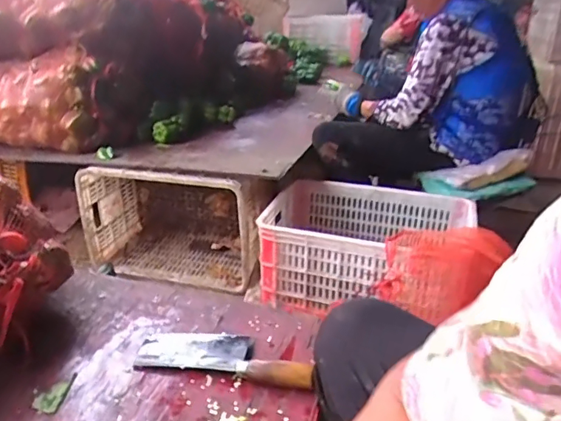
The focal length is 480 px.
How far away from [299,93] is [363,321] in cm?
194.0

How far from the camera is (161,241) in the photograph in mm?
1609

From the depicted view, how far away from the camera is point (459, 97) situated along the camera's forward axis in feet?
5.13

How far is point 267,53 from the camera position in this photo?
2.27m

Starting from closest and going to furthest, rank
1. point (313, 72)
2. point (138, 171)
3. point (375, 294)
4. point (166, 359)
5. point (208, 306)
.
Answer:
1. point (166, 359)
2. point (208, 306)
3. point (375, 294)
4. point (138, 171)
5. point (313, 72)

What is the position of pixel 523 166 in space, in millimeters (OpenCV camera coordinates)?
(733, -133, 1513)

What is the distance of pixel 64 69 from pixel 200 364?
1076 millimetres

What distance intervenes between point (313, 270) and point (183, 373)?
60.0 centimetres

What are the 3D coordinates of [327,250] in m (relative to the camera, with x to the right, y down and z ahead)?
(0.111, 0.095, 1.151)

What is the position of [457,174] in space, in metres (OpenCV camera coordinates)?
(0.531, -0.107, 1.489)

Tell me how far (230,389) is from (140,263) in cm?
96.7

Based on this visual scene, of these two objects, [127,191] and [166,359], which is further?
[127,191]

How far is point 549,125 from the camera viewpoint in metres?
1.79

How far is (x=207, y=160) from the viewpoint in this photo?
1.40 metres

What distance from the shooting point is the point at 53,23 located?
54.85 inches

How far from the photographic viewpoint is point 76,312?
0.76m

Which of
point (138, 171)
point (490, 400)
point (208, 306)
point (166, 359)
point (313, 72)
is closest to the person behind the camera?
point (490, 400)

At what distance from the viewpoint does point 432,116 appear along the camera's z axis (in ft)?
5.13

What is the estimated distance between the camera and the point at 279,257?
1195mm

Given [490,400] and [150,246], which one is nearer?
[490,400]

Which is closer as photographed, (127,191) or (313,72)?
(127,191)

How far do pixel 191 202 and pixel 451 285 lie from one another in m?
0.89

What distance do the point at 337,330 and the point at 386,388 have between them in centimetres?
20.1
